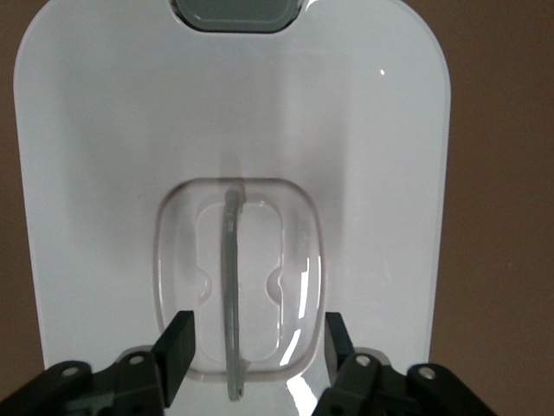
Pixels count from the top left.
Depth-wise, along the approach, the recessed handle well at x=299, y=261 lies in front of the fingers by 1 inch.
Relative to the end effector, the recessed handle well at x=299, y=261 falls on the right.
The thin handle bar at x=229, y=295 lies to the gripper's left.
